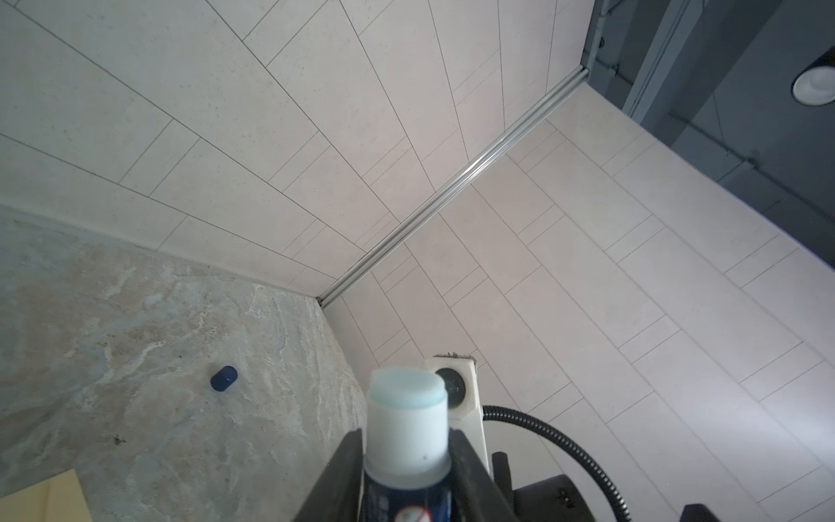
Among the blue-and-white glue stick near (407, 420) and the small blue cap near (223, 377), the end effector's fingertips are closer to the blue-and-white glue stick.
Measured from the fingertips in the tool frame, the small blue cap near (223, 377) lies 10.0 inches left, 8.6 inches down and 10.1 inches forward.
